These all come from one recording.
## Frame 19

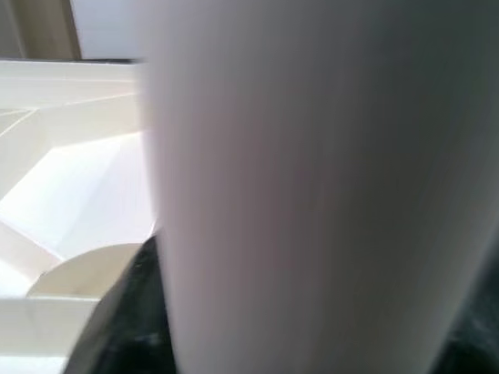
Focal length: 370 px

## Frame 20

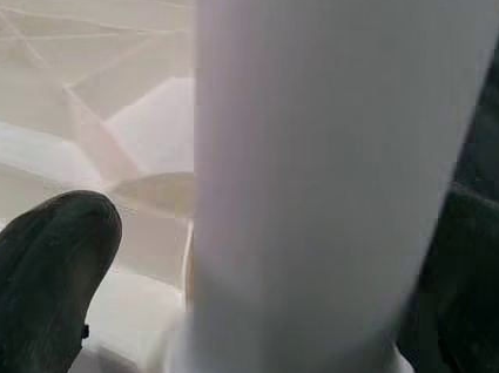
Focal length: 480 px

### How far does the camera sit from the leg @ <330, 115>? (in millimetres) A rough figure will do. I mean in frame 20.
58

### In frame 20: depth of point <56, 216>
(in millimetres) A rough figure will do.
78

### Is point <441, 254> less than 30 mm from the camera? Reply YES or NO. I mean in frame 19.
NO

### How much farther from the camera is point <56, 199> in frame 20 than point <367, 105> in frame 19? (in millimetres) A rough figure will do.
41

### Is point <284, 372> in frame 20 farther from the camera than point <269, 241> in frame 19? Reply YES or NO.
YES

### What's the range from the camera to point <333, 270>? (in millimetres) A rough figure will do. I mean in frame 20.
68

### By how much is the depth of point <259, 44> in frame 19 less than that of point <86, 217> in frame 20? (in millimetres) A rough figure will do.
34

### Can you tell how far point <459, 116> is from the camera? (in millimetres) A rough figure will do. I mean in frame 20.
64

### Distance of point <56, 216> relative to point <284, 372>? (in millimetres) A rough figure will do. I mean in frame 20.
45

